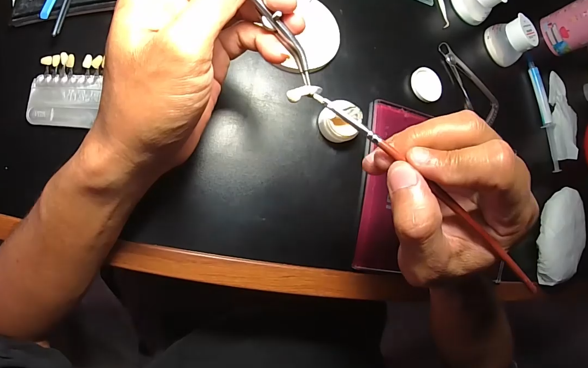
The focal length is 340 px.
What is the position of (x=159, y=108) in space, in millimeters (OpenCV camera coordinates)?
(-56, -33, 134)

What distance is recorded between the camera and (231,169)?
26.9 centimetres

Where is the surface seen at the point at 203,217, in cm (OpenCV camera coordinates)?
(-7.2, 2.7, 26.2)

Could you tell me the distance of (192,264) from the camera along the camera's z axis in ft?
0.84

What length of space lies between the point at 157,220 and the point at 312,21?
220mm

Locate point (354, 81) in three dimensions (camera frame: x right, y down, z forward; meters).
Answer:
(0.058, -0.092, 0.293)

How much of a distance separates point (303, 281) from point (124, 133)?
19.4 centimetres

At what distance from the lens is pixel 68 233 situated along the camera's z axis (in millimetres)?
163

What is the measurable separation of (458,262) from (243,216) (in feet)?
0.56

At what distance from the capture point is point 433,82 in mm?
302

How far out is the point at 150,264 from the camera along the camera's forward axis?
248mm

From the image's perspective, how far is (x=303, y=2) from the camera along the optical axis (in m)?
0.28

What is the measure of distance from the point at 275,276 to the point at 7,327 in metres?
0.23

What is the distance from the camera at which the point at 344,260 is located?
286 millimetres

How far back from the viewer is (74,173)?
5.79 inches

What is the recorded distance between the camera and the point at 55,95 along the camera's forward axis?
22.6 cm
